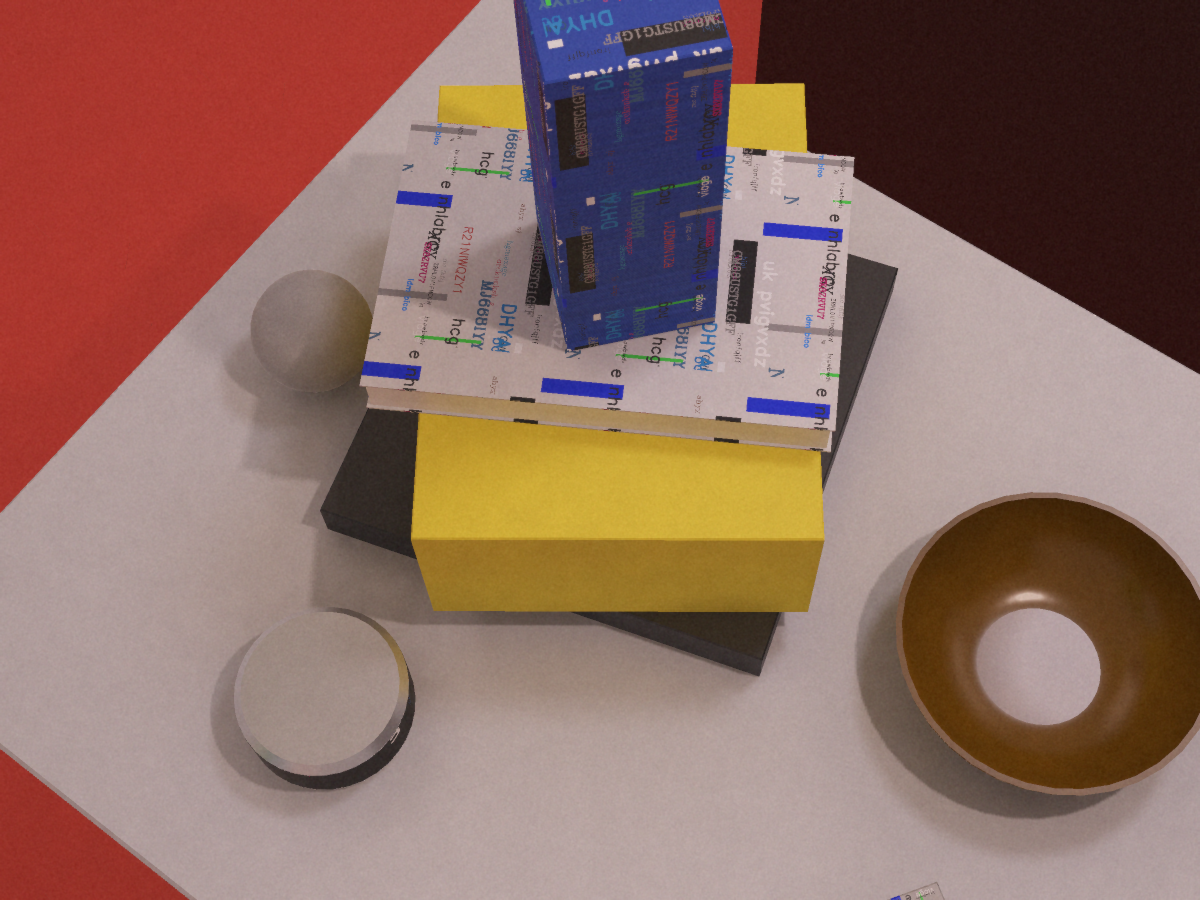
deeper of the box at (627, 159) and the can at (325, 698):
The can
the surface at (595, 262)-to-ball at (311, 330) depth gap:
16.8 cm
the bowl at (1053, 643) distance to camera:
88.5 cm
